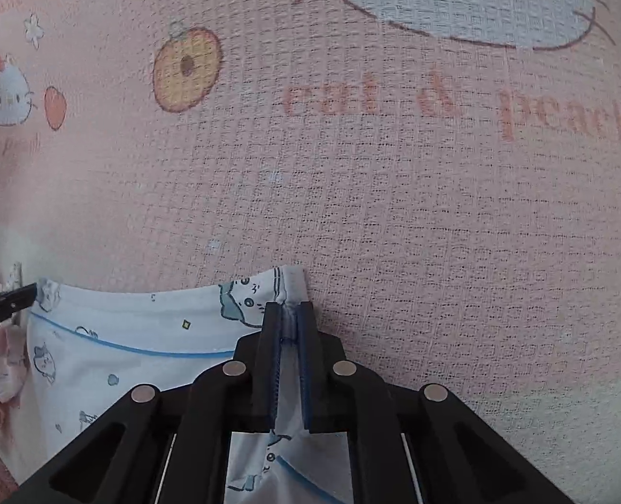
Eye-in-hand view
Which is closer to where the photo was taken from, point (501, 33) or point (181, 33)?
point (501, 33)
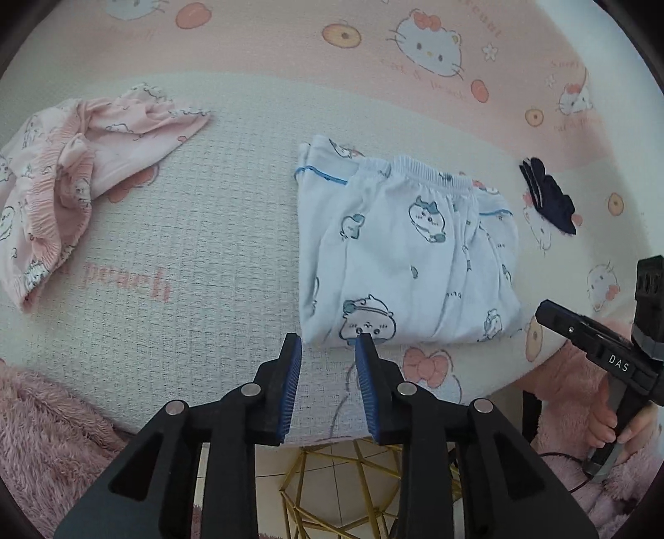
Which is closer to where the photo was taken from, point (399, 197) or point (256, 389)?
point (256, 389)
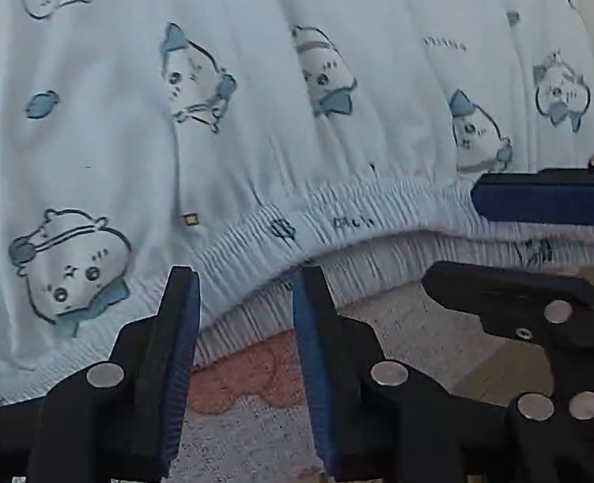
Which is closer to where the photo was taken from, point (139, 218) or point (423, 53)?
point (139, 218)
